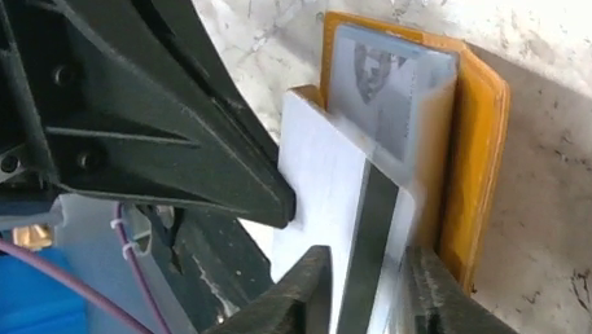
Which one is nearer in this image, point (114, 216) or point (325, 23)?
point (325, 23)

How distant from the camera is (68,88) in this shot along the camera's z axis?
190 mm

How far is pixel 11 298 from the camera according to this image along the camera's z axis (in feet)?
2.453

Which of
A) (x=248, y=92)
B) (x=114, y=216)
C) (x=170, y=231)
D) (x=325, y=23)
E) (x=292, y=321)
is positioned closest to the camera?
(x=292, y=321)

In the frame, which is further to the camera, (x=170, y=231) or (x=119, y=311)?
(x=170, y=231)

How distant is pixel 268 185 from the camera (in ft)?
0.583

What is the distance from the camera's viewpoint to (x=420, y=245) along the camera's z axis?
14.7 cm

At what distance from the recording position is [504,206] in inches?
7.26

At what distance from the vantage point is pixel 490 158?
13.8 cm

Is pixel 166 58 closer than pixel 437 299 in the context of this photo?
No

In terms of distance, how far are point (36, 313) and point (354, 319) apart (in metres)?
0.672

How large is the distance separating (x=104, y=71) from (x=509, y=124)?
12.9 centimetres

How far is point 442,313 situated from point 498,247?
0.109 m

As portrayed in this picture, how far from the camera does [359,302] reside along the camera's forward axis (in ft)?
0.545

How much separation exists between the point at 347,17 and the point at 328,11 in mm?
22

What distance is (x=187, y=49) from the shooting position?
18.2 centimetres

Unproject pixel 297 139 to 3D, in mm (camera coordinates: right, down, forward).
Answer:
(1, -8, 173)

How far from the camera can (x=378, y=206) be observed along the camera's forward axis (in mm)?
147

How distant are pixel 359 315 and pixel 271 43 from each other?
0.175 metres

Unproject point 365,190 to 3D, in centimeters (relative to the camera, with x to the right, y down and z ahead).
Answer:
(1.9, 0.6, 14.9)

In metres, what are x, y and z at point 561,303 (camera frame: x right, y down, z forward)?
(0.086, 0.044, 0.169)

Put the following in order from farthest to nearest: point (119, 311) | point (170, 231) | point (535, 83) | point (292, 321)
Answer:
point (170, 231), point (119, 311), point (535, 83), point (292, 321)

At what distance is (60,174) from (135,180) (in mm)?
23
